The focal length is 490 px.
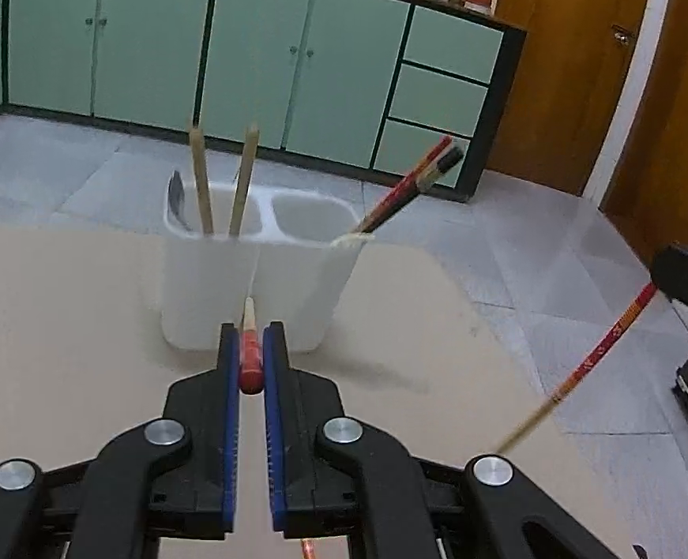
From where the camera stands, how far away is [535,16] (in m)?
2.000

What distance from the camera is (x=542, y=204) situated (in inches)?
90.26

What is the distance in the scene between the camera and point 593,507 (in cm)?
34.9

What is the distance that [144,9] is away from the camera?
58.67 inches

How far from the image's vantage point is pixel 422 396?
16.28 inches

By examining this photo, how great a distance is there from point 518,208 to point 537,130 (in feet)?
1.737

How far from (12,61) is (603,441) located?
8.336ft

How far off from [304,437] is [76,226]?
1.398 meters

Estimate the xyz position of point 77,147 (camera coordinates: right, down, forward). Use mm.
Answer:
(-1014, -495, 1602)

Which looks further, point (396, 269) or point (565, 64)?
point (565, 64)

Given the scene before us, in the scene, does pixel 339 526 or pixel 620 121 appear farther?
pixel 620 121

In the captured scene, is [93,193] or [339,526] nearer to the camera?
[339,526]

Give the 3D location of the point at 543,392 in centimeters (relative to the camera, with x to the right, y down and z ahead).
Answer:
(55.0, 31.4, 121.7)

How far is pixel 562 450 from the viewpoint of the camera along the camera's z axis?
0.396 m

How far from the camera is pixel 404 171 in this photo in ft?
6.305

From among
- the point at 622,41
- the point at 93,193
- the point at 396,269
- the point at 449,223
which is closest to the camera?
the point at 396,269

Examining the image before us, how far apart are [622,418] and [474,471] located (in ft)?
4.659

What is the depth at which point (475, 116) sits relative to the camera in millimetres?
1781

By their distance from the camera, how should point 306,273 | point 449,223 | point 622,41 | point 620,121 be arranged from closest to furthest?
point 306,273, point 449,223, point 622,41, point 620,121

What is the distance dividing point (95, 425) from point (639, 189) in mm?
2811

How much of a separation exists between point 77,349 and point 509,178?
8.093 feet

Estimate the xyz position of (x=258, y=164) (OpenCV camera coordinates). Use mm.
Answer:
(-331, -450, 1838)

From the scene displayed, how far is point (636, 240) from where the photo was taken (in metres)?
2.213
